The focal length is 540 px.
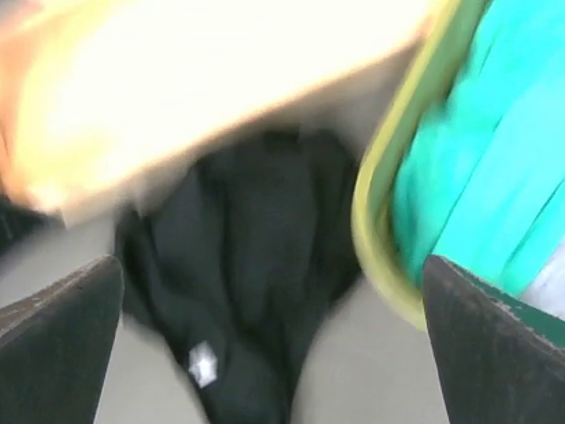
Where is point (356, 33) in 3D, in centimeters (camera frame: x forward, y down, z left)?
(53.6, -18.1, -7.5)

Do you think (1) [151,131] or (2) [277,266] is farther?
(1) [151,131]

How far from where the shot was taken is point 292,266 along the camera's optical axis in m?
0.461

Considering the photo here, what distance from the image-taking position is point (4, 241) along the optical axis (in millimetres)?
383

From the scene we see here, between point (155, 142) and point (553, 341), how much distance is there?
0.528 metres

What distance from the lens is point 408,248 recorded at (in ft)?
1.269

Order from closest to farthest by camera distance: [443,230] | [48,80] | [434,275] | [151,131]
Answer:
[434,275] → [443,230] → [151,131] → [48,80]

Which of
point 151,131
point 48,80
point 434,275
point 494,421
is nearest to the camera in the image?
point 494,421

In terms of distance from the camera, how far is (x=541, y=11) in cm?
38.9

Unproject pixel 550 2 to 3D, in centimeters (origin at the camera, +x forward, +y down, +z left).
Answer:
(38.9, -15.6, -19.9)

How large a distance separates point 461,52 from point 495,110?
50 millimetres

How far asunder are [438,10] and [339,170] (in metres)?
0.194

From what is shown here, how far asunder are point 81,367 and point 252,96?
1.520 ft

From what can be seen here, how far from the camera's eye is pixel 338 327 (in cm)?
49.1

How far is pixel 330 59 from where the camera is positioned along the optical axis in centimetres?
53.8

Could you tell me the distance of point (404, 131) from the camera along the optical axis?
0.358 m

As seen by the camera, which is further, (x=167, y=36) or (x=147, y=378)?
(x=167, y=36)

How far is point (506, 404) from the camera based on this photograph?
0.313ft

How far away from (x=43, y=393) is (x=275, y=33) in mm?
515

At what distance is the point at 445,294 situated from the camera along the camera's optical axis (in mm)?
129

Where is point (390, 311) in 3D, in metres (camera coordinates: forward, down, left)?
(0.481, 0.088, -0.096)

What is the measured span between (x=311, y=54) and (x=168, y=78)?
0.161 m
